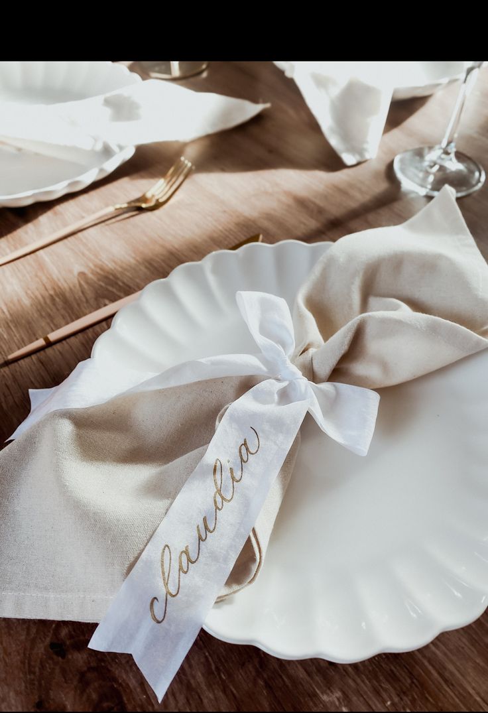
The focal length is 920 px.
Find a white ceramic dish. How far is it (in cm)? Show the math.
Pixel: (412, 75)
Endpoints: (274, 63), (459, 77)
Span in pixels = sqrt((459 - 274)**2 + (77 - 63)**2) = 186 px
True span ~ 17.6 cm
Distance = focal length * true span / span in pixels = 920 * 17.6 / 186 = 87.1 cm
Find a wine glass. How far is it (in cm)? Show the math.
Pixel: (443, 156)
Endpoints: (424, 195), (481, 62)
Span in pixels = sqrt((481 - 424)**2 + (195 - 62)**2) = 145 px
True span ~ 12.7 cm
Distance = focal length * true span / span in pixels = 920 * 12.7 / 145 = 80.6 cm
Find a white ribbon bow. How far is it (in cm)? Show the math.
Pixel: (226, 489)
Endpoints: (137, 663), (288, 310)
Span in pixels = sqrt((288 - 137)**2 + (663 - 310)**2) = 384 px
True span ~ 22.8 cm
Distance = focal length * true span / span in pixels = 920 * 22.8 / 384 = 54.6 cm
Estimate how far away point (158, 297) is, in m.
0.670
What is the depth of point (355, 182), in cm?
81.2
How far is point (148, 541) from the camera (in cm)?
53.3
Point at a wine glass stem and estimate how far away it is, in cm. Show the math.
Pixel: (459, 108)
Endpoints: (444, 152), (475, 62)
Span in pixels = sqrt((475 - 444)**2 + (152 - 62)**2) = 95 px
True span ~ 8.1 cm
Distance = focal length * true span / span in pixels = 920 * 8.1 / 95 = 78.4 cm
